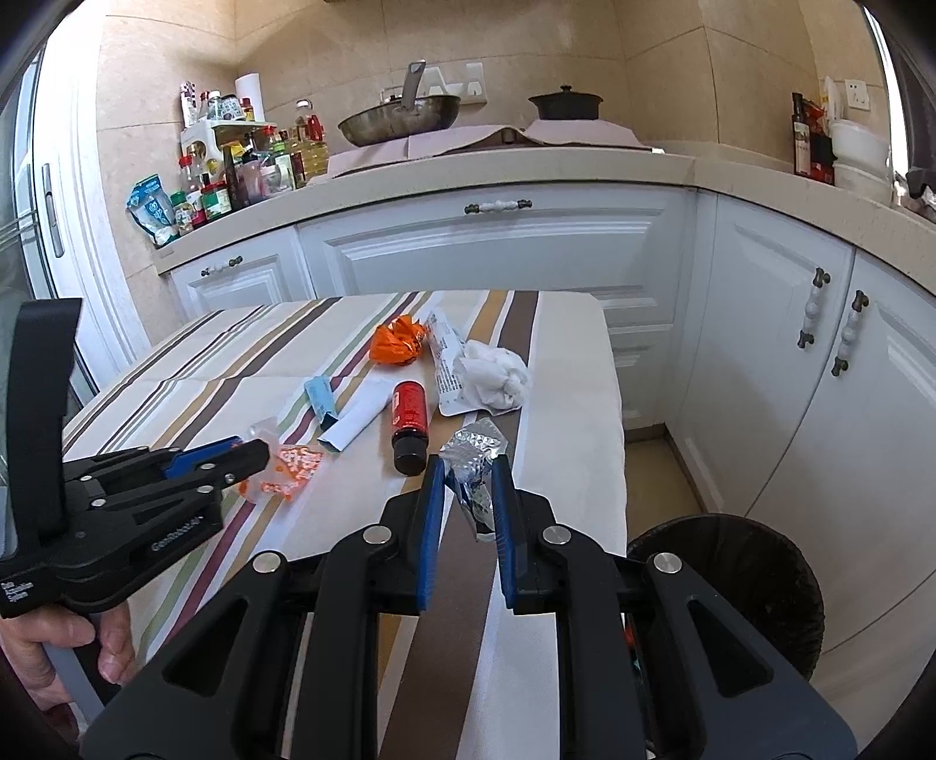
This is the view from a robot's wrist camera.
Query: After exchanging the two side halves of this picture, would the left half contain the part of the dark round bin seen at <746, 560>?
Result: yes
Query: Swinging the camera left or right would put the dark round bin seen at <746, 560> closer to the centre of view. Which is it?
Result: right
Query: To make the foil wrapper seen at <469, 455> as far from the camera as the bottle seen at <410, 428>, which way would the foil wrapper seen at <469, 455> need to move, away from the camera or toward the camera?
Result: away from the camera
